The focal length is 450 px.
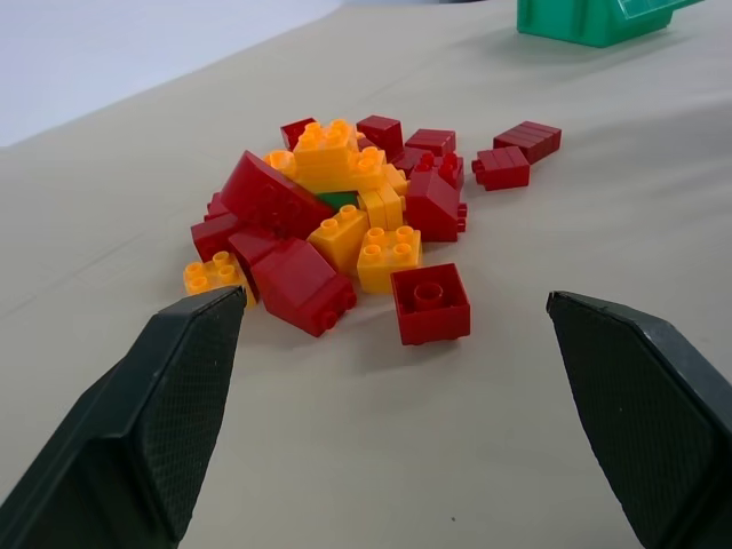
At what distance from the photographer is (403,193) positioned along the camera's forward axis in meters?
0.249

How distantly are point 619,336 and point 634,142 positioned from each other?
301mm

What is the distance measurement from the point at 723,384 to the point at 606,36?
53.5 cm

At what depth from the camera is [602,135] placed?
1.090ft

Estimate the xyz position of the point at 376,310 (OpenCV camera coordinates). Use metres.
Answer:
(0.005, 0.017, 0.218)

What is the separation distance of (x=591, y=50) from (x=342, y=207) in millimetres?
409

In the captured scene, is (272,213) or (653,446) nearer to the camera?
(653,446)

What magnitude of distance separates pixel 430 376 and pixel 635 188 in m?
0.188

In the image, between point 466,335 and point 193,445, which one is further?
point 466,335

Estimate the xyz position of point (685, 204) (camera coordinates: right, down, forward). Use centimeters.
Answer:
(17.8, -4.0, 24.8)

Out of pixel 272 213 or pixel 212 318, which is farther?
pixel 272 213

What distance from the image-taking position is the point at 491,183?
0.284m

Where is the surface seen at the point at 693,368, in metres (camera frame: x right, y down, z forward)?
(0.048, 0.014, 0.064)

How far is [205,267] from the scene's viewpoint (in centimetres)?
24.0

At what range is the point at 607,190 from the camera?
0.890ft

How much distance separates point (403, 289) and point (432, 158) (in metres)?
0.115

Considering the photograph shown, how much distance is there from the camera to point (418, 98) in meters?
0.463

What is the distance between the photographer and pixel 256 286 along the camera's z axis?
236 mm

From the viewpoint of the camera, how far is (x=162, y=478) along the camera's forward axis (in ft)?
0.205

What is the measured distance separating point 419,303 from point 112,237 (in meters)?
0.261

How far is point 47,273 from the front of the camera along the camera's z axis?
1.011ft
